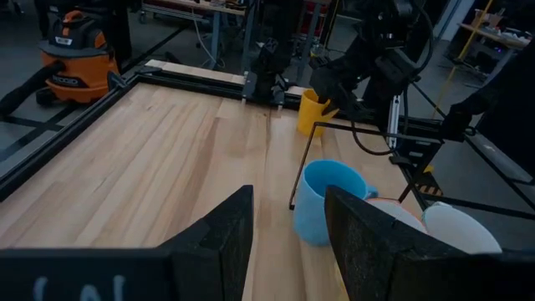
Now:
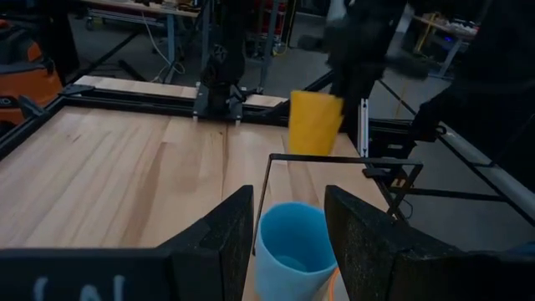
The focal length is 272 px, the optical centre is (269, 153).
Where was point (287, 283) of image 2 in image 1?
[320, 213]
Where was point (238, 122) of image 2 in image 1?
[280, 107]
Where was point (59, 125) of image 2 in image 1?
[136, 97]
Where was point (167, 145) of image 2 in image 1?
[220, 120]
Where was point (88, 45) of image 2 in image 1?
[140, 37]
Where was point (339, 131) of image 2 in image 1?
[370, 123]
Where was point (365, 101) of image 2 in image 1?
[398, 97]
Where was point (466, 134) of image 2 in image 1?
[507, 148]
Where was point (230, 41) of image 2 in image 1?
[281, 35]
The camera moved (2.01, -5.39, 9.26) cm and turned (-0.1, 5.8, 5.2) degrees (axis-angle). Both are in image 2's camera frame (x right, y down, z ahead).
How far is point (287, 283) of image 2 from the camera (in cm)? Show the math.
Match in image 1: (320, 213)
Lens distortion: small
Corrected for the turn = (320, 213) rotated by (0.1, -5.8, -5.2) degrees = (297, 208)
Shift in y = 208 - 283 = -75 px
Pixels from centre = 208 - 153 = 55 px
Depth = (focal length × move down - pixels from centre × move ahead) / shift = (272 × (-5.39) - 55 × 9.26) / (-75) = (-1466.08 - 509.3) / (-75) = -1975.38 / (-75) = 26.3 cm
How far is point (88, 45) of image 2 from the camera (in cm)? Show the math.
Match in image 1: (140, 37)
Lens distortion: small
Corrected for the turn = (140, 37) rotated by (0.1, -5.8, -5.2) degrees = (93, 44)
Shift in x = 93 - 88 = 5 px, too small to triangulate
Depth by eye ≈ 337.6 cm
